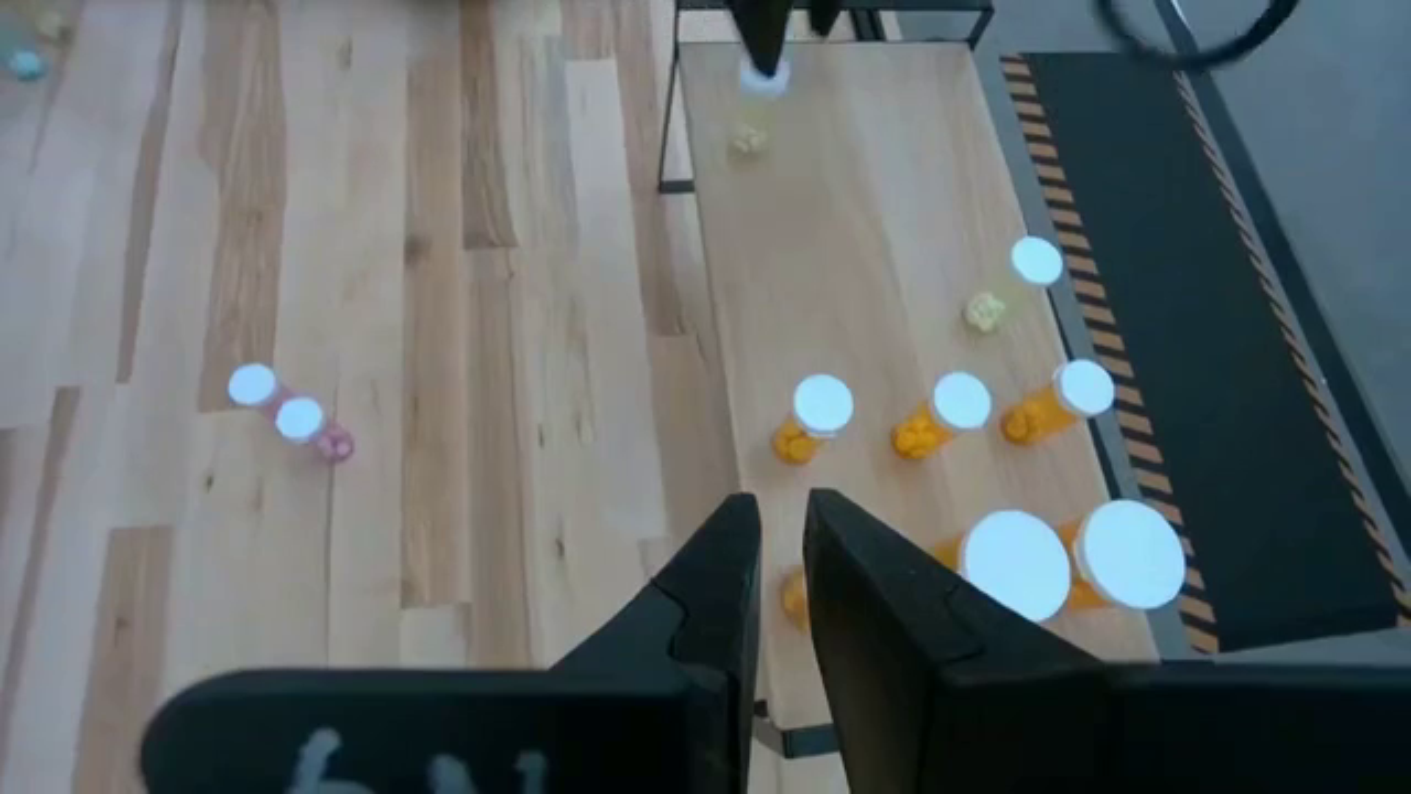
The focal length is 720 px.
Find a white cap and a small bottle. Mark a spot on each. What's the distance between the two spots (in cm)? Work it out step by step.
White cap: pixel (1017, 570), depth ≈ 28.7 cm
Small bottle: pixel (1074, 398), depth ≈ 32.5 cm
Difference across the image ≈ 8.1 cm
Depth difference = 32.5 − 28.7 = 3.8 cm
Total distance = √(difference across the image² + depth difference²) = √(8.1² + 3.8²) = 8.9 cm
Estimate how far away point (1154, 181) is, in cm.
175.7
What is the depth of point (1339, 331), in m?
1.658
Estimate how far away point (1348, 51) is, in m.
1.973
